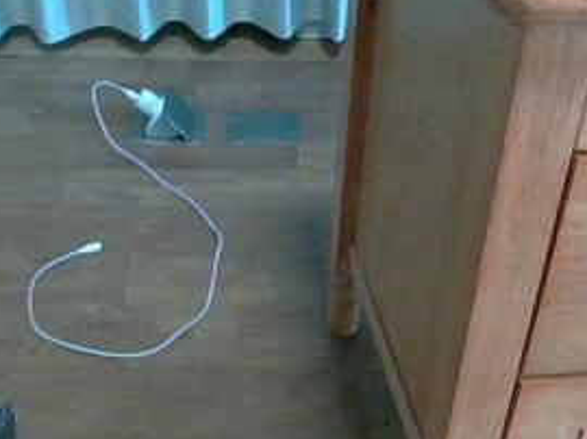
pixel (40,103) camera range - 151.6 centimeters
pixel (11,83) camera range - 158.9 centimeters
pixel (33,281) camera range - 105.5 centimeters
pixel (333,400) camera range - 88.9 centimeters
